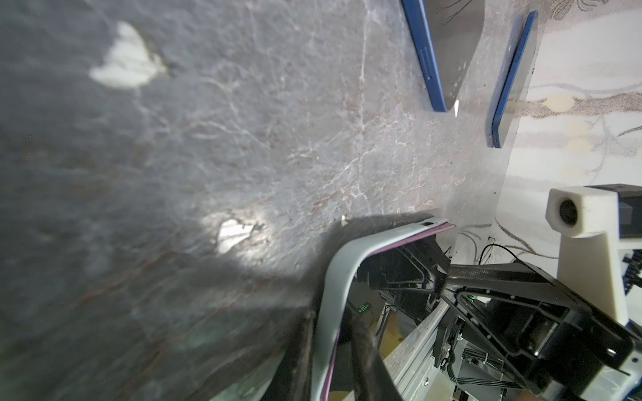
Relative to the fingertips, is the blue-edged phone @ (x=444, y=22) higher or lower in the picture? higher
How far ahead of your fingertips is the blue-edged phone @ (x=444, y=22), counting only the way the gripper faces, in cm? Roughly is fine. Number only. 7
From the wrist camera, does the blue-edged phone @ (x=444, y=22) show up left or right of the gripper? right
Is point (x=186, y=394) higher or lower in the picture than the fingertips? lower
